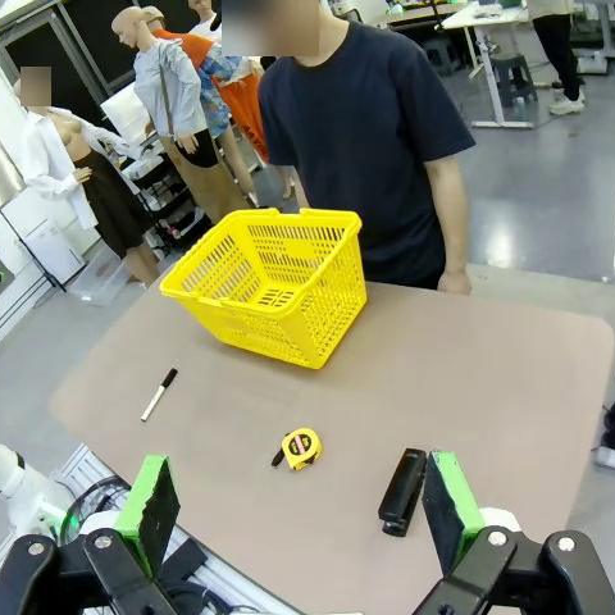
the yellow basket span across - 37cm.
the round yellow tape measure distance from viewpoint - 70cm.
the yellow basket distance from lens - 106cm.
